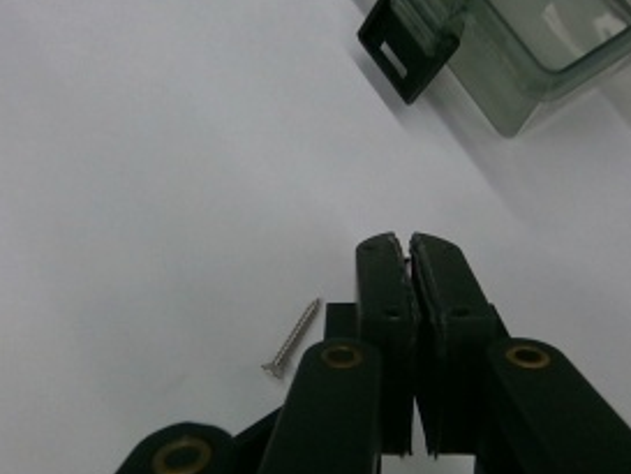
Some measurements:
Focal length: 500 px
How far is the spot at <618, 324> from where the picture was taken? Roughly 13.2cm.
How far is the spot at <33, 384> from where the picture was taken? Roughly 14.9cm.
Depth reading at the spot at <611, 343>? Roughly 13.1cm.
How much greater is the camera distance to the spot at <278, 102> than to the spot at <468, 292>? Roughly 7.9cm.
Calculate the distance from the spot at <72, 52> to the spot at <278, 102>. Roughly 7.1cm.
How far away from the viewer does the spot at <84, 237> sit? Roughly 15.6cm.
